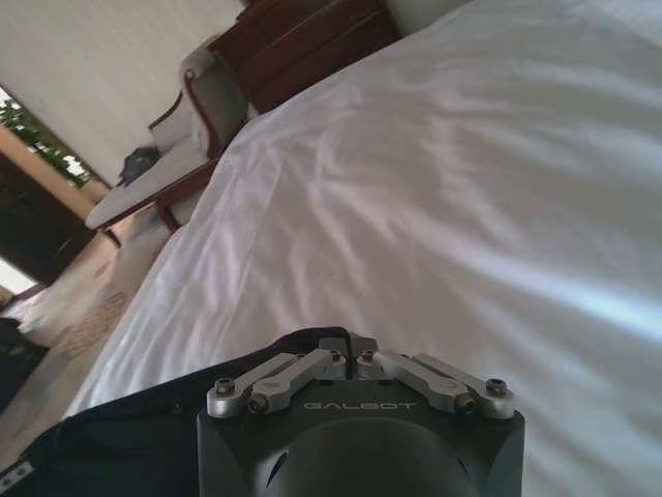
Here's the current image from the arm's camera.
> Of the two, the spot at x=418, y=168 and the spot at x=42, y=327, which is closest to the camera?
The spot at x=418, y=168.
> Give the range difference of the spot at x=128, y=135 relative to the spot at x=584, y=237.
3.3 m.
> The spot at x=109, y=235 — depth?
3.8 m.
> Is the spot at x=106, y=62 or is the spot at x=277, y=158 the farther one from the camera?
The spot at x=106, y=62.
